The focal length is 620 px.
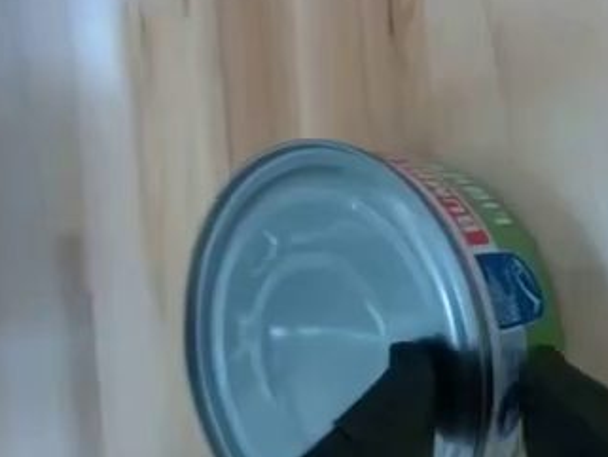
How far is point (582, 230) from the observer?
0.336 ft

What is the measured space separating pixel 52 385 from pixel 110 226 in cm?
8.0

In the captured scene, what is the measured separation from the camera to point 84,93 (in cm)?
22.3

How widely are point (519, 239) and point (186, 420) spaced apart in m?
0.126

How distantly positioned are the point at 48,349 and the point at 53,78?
10.1 cm

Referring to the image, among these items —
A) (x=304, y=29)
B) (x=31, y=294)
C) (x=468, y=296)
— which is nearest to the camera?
(x=468, y=296)

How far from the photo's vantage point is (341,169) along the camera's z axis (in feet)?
0.349

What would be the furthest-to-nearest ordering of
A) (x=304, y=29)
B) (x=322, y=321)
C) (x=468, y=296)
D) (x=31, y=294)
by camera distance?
(x=31, y=294), (x=304, y=29), (x=322, y=321), (x=468, y=296)

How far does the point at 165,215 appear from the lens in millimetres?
193

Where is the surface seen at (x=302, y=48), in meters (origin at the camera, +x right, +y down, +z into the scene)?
(0.000, -0.042, 0.150)

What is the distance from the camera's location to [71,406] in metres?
0.244

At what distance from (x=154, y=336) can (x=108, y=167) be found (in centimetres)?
5.7

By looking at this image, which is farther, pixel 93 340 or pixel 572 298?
pixel 93 340

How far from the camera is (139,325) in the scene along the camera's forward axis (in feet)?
0.679

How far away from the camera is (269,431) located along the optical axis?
0.407 ft

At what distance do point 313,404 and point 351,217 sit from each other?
37mm

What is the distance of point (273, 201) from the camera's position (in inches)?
4.65

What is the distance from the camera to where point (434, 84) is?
124mm

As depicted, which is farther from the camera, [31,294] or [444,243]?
[31,294]

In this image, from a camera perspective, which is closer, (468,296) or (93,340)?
(468,296)

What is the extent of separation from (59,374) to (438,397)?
0.193m

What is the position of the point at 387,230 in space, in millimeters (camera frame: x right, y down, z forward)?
(14, 0, 101)

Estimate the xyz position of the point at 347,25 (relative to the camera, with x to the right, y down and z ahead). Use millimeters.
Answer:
(10, -45, 140)
